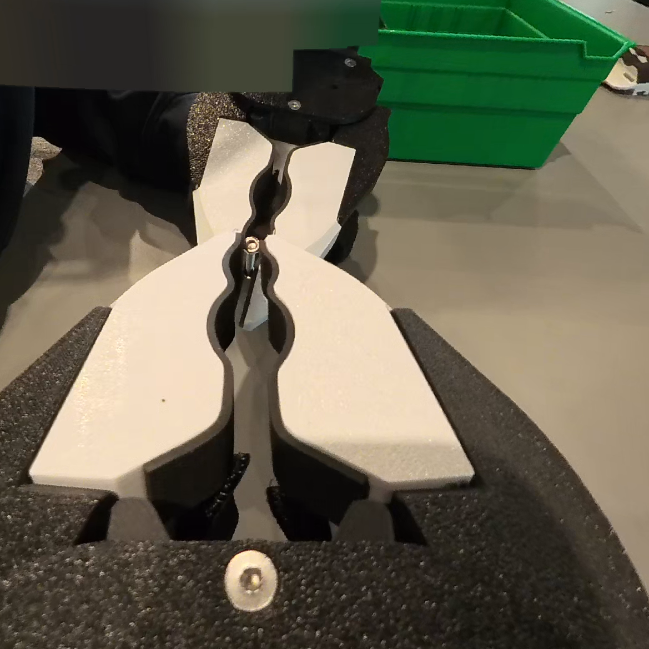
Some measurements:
[request] Which has the lower depth value, the surface at [267, 160] or the surface at [16, 170]?
[reply] The surface at [267, 160].
[request] whether the surface at [637, 325] is farther from the viewer than the surface at [536, 643]
[reply] Yes.
[request] Please report the distance between the lens and the surface at [575, 448]. [inches] Round it.
[reply] Roughly 9 in.
[request] Would you say the surface at [444, 79] sits under 7 in away from the camera?
[reply] No.
